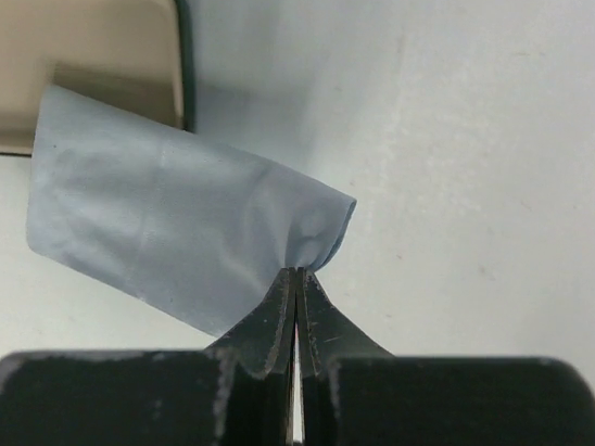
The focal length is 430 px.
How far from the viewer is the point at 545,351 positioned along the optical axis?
0.212 m

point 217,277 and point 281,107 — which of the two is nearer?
point 217,277

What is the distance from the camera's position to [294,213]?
0.455 feet

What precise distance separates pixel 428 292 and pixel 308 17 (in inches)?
5.23

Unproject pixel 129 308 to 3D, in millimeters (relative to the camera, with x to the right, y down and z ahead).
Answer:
(-87, 45, 221)

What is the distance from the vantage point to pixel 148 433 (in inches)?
1.21

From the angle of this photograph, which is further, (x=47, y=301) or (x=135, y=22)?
(x=47, y=301)

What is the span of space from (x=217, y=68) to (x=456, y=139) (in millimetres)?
101

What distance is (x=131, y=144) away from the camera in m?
0.150

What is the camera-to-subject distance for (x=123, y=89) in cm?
17.5

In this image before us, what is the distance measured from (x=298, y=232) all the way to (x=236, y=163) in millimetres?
31

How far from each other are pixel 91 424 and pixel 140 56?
168mm

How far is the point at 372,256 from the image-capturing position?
0.651ft

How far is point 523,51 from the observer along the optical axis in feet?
0.524

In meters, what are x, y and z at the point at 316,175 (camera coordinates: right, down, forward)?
(0.008, -0.021, 0.185)

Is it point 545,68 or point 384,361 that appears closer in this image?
point 384,361

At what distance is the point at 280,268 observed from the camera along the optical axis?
14.6 centimetres

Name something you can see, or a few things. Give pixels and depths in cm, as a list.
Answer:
- cloth (154, 227): 15.0 cm
